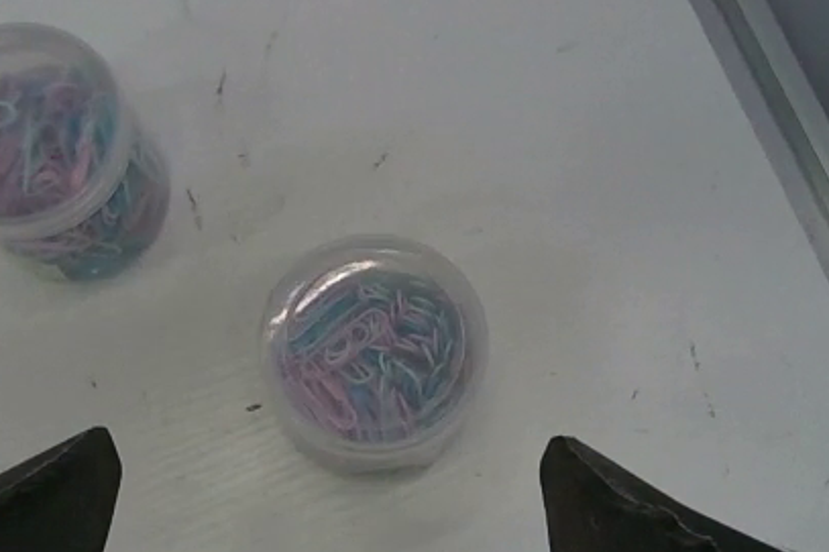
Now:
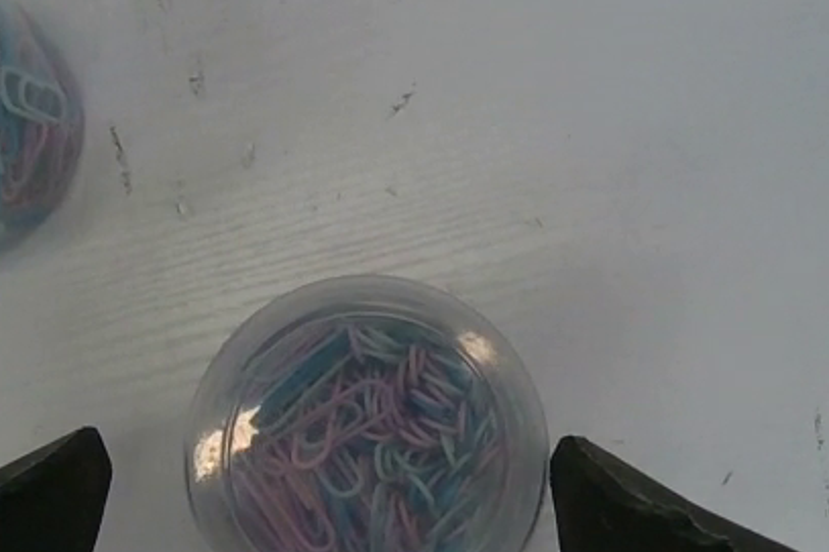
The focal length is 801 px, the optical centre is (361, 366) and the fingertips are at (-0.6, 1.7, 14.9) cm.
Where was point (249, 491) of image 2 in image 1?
[297, 388]
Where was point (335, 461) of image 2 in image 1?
[352, 366]
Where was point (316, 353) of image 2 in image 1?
[336, 303]
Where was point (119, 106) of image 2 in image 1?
[192, 176]
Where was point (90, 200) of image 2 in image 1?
[174, 237]
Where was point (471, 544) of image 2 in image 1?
[447, 414]
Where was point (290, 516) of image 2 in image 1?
[325, 402]
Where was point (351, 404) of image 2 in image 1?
[361, 326]
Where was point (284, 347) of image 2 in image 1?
[313, 293]
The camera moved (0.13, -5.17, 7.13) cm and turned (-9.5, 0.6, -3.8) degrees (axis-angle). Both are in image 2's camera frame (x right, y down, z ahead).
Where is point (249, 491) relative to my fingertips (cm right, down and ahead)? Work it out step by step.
In image 1: (297, 388)
Lens distortion: small
With the camera's turn undone = (297, 388) rotated by (9.5, -0.6, 3.8) degrees = (291, 250)
Parallax in y = 250 − 491 = -241 px
Pixels from centre = 250 − 366 = -116 px
Depth = (focal length × move down − pixels from centre × move ahead) / parallax = (801 × (-5.17) − (-116) × 7.13) / (-241) = (-4141.17 − (-827.08)) / (-241) = -3314.09 / (-241) = 13.8 cm
Right of the camera = (x − centre x) × depth / focal length = (249 − 361) × 13.8 / 801 = -1.9 cm
Down from the camera = (y − centre y) × depth / focal length = (491 − 366) × 13.8 / 801 = 2.2 cm
Offset = (right, down, depth) − fingertips = (-1.9, 2.2, 13.8) − (-0.6, 1.7, 14.9) = (-1.3, 0.5, -1.1) cm
Would the fingertips close on that exact spot? yes
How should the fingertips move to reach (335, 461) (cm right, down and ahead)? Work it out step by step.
In image 1: (352, 366)
Lens distortion: small
With the camera's turn undone = (352, 366) rotated by (9.5, -0.6, 3.8) degrees = (348, 231)
Parallax in y = 231 − 461 = -230 px
Pixels from centre = 231 − 366 = -135 px
Depth = (focal length × move down − pixels from centre × move ahead) / parallax = (801 × (-5.17) − (-135) × 7.13) / (-230) = (-4141.17 − (-962.55)) / (-230) = -3178.62 / (-230) = 13.8 cm
Right of the camera = (x − centre x) × depth / focal length = (335 − 361) × 13.8 / 801 = -0.4 cm
Down from the camera = (y − centre y) × depth / focal length = (461 − 366) × 13.8 / 801 = 1.6 cm
Offset = (right, down, depth) − fingertips = (-0.4, 1.6, 13.8) − (-0.6, 1.7, 14.9) = (0.2, -0.1, -1.1) cm
Would the fingertips close on that exact spot? yes
